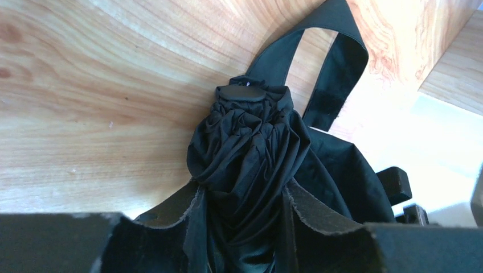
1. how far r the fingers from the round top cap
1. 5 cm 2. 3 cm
1.
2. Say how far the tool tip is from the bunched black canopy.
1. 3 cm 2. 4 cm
2.
